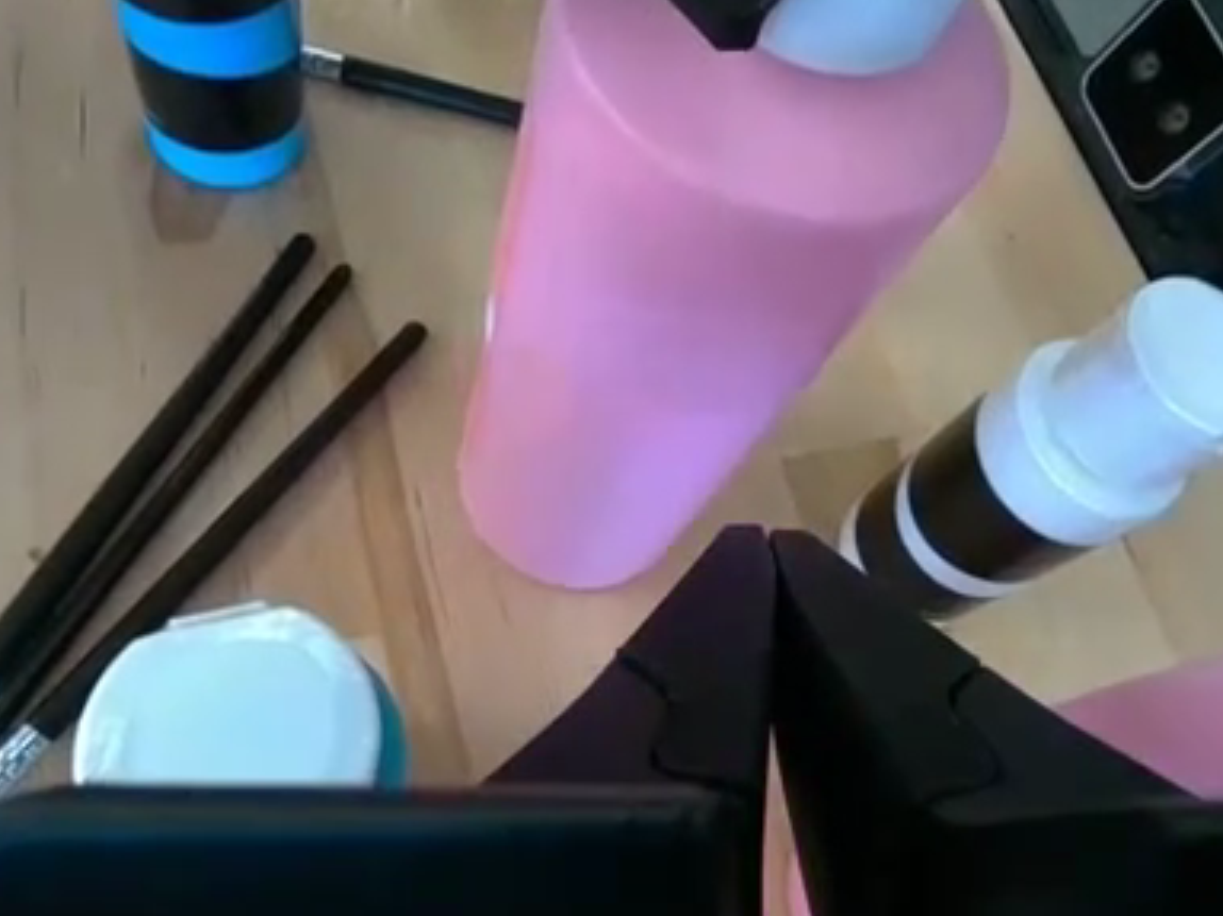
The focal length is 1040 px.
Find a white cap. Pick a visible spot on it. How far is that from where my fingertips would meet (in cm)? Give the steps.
Where the fingertips would meet: at (770, 594), depth ≈ 11.0 cm
White cap: at (237, 703), depth ≈ 9.8 cm
Forward = object depth - fingertip depth = 9.8 - 11.0 = -1.2 cm
Right of the fingertips ≈ -5.1 cm
Down from the fingertips ≈ 0.9 cm
Distance = √(forward² + right² + down²) = √((-1.2)² + (-5.1)² + 0.9²) = 5.3 cm
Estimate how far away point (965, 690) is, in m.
0.07
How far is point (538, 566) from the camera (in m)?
0.20
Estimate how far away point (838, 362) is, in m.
0.26
